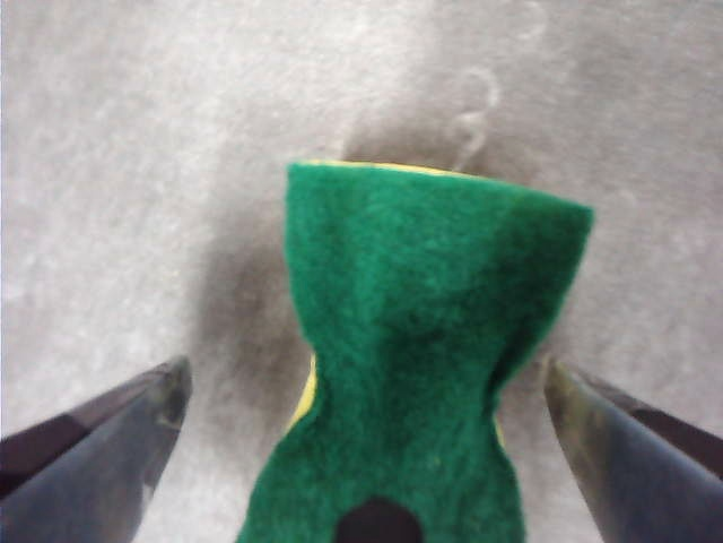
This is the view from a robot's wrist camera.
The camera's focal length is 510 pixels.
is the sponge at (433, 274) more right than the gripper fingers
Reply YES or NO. YES.
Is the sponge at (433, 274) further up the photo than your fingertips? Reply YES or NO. YES.
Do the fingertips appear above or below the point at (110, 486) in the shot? Above.
